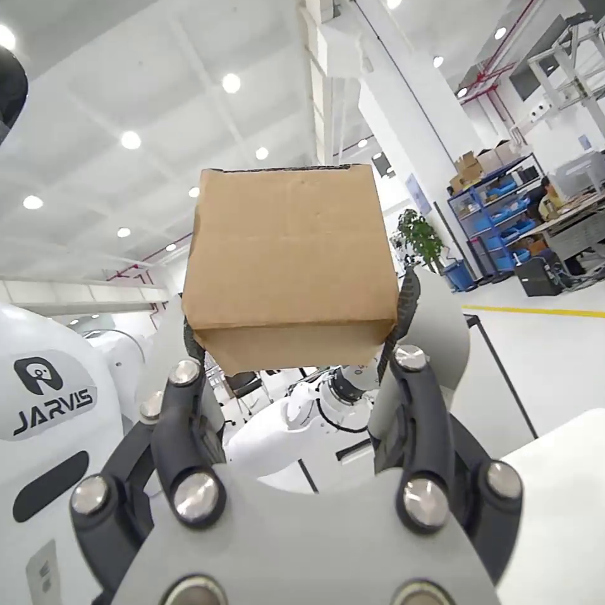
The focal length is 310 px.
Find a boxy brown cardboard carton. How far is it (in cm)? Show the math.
Position in the image: (292, 279)
Opposite edges: (187, 273), (392, 266)
Size in pixels = sqrt((392 - 187)**2 + (273 - 266)**2) = 205 px
Physical size ~ 7.7 cm
Distance = focal length * physical size / size in pixels = 310 * 7.7 / 205 = 11.6 cm
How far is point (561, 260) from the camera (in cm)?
340.8
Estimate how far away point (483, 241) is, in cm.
487.4
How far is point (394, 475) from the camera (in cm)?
6.5
